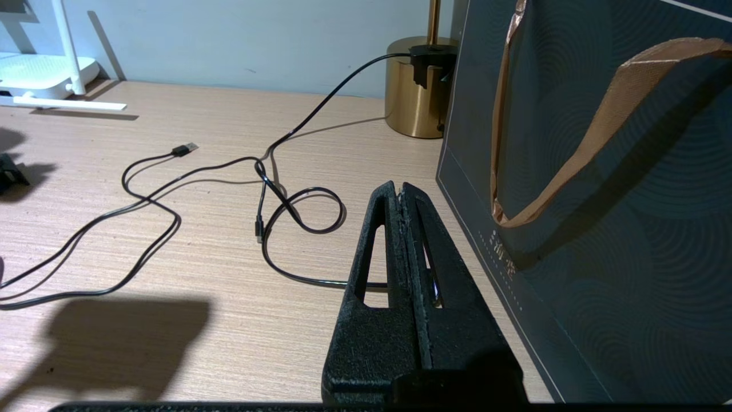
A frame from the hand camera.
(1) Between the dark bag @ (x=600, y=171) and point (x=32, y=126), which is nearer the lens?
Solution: dark bag @ (x=600, y=171)
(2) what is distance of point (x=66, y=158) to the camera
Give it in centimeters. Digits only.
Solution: 50
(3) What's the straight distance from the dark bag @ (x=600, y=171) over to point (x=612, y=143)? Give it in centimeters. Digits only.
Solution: 2
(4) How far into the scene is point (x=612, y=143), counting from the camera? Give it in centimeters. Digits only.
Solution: 19
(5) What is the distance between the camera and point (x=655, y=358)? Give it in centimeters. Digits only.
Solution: 19
